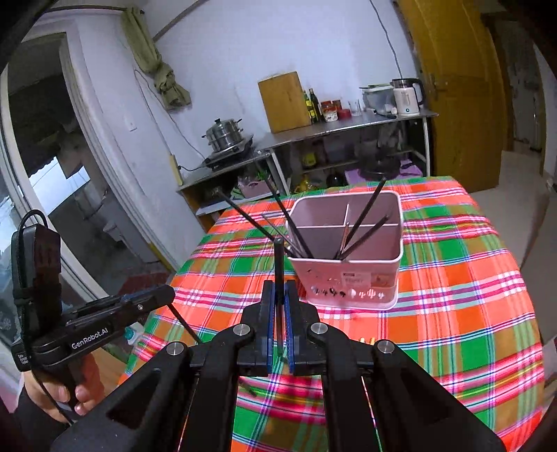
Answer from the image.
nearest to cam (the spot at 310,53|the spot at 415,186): spot at 415,186
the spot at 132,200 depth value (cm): 113.1
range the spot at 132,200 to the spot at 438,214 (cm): 148.5
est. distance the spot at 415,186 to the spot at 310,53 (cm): 138.3
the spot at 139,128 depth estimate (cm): 109.1
